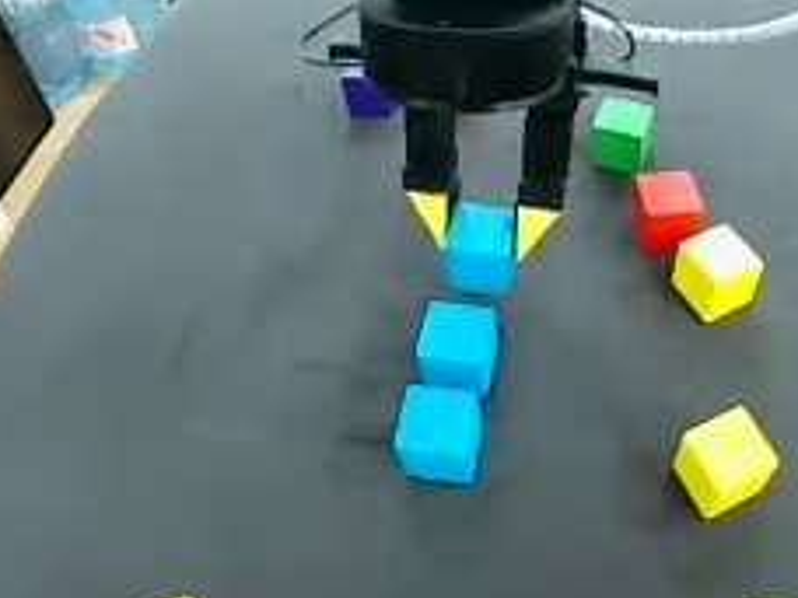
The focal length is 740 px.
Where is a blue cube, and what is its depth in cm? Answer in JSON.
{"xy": [439, 431], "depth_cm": 30.4}
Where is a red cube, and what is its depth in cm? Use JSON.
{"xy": [670, 215], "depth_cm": 35.7}
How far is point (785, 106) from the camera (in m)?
0.439
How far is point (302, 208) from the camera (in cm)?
42.4
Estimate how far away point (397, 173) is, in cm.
43.3
